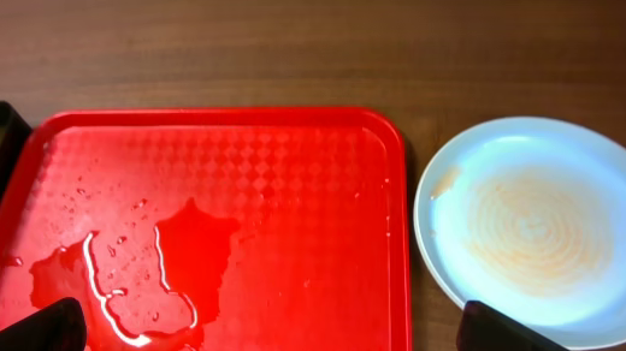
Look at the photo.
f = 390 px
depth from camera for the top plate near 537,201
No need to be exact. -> Somewhere near 33 cm.
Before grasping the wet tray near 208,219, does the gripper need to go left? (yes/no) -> yes
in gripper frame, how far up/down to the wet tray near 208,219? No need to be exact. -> The up/down move of the end effector in its own frame that lines it up with the wet tray near 208,219 is 13 cm down.
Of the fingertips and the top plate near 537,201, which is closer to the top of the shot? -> The top plate near 537,201 is nearer the top of the shot than the fingertips.
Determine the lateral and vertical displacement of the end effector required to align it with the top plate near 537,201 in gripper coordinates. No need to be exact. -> It's 23 cm to the right and 9 cm down in the gripper's frame.
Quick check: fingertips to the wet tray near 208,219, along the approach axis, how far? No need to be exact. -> Still 26 cm.
